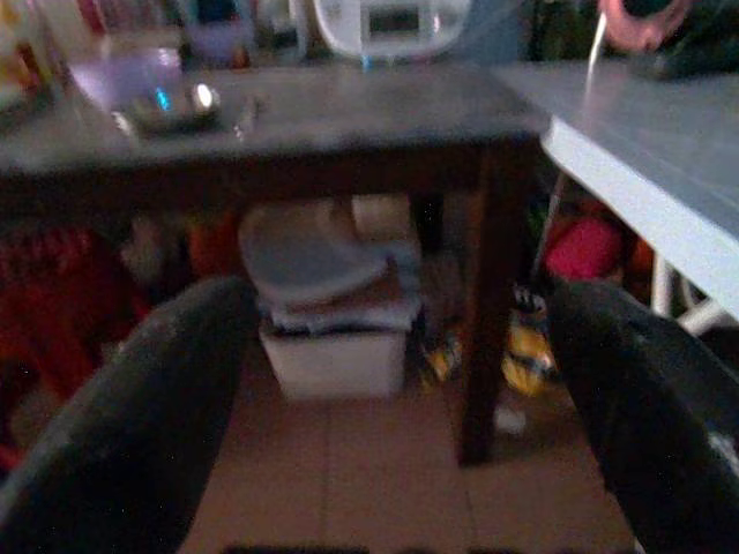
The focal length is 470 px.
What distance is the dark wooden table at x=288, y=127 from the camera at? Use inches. 22.2 inches.
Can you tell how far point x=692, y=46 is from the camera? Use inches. 26.2 inches.
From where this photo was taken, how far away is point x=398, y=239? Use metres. 1.107 metres.
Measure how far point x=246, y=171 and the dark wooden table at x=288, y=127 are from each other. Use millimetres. 78 millimetres.
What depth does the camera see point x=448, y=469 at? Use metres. 0.958 metres.
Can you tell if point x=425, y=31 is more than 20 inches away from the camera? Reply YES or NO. YES.
